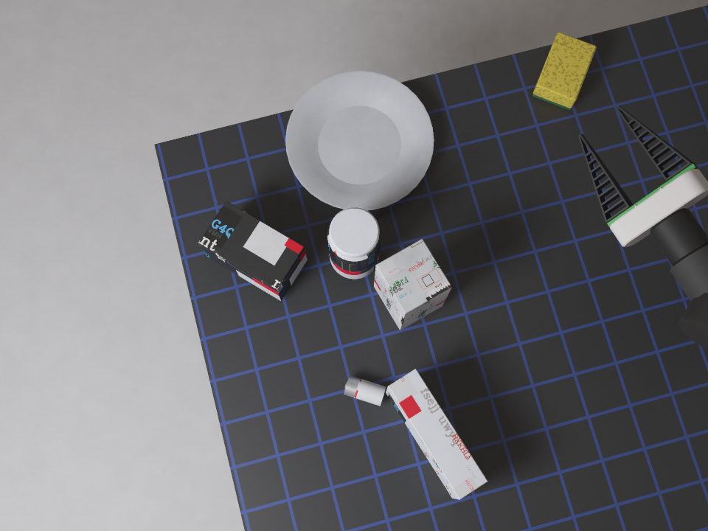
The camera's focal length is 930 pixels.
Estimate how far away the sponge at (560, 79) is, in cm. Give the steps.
True size ≈ 9.4 cm
Edge pixels: (551, 103), (576, 39)
Size in pixels = √((576 − 551)² + (103 − 39)²) = 69 px
Depth = focal length × true size ÷ size in pixels = 930 × 9.4 ÷ 69 = 126.7 cm
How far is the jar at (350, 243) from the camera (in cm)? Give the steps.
True size ≈ 6.3 cm
Edge pixels: (328, 243), (380, 243)
Size in pixels = 380 − 328 = 52 px
Depth = focal length × true size ÷ size in pixels = 930 × 6.3 ÷ 52 = 112.7 cm
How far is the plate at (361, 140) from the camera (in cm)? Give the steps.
True size ≈ 20.2 cm
Edge pixels: (285, 140), (433, 140)
Size in pixels = 433 − 285 = 148 px
Depth = focal length × true size ÷ size in pixels = 930 × 20.2 ÷ 148 = 126.9 cm
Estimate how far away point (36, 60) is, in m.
2.08
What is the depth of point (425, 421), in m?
1.13
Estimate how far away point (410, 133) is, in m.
1.29
